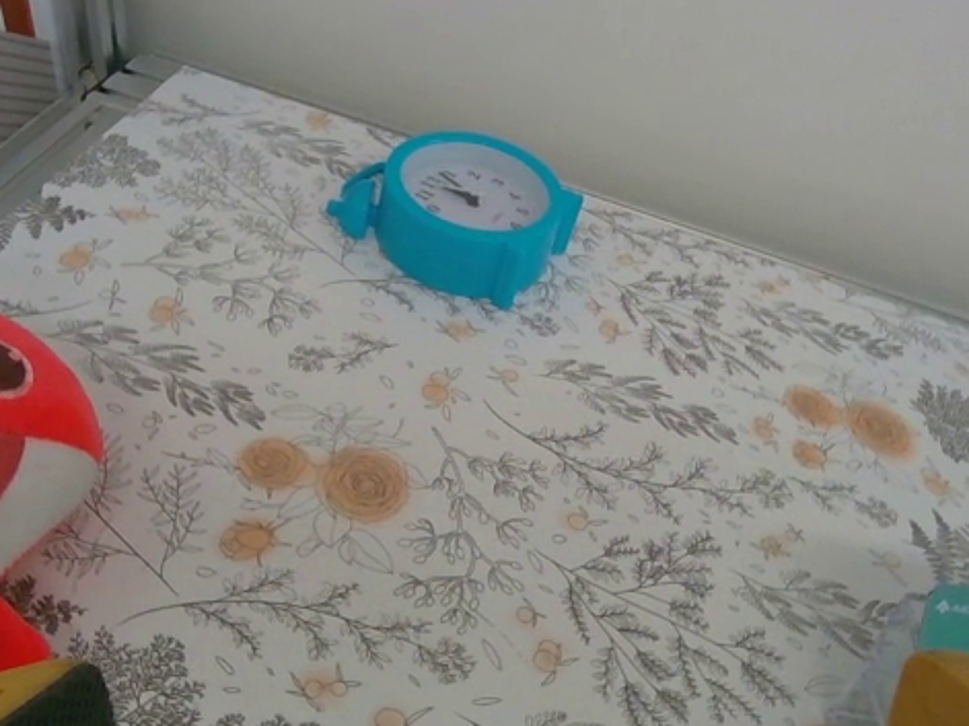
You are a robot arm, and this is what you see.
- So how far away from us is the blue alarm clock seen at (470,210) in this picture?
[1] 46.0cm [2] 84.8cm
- [1] 46.0cm
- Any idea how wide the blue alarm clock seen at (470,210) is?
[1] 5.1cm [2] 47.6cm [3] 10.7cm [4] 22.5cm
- [3] 10.7cm
